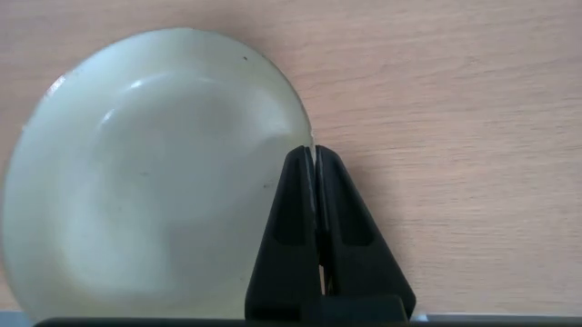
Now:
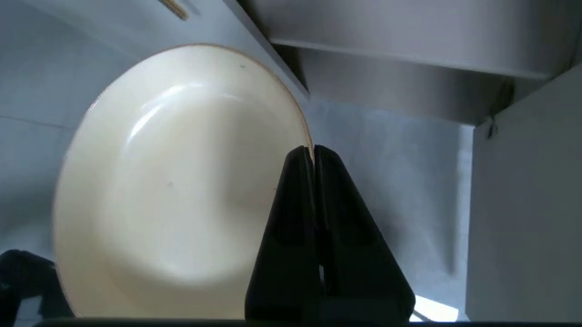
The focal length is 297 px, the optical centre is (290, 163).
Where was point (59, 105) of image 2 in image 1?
out of view
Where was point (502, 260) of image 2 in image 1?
out of view
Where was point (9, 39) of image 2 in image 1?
out of view
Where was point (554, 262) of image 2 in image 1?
out of view
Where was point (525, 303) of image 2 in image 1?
out of view
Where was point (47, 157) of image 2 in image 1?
out of view
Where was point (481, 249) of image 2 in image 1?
out of view
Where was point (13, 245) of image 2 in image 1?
out of view
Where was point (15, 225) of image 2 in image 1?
out of view
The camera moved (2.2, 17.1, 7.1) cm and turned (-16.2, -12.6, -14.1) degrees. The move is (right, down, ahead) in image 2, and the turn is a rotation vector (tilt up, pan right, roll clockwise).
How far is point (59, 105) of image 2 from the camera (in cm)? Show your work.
Match in image 1: out of view, so can't triangulate
Estimated depth ≈ 57.9 cm
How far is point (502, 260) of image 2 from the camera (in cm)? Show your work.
Match in image 1: out of view, so can't triangulate
Estimated depth ≈ 42.9 cm
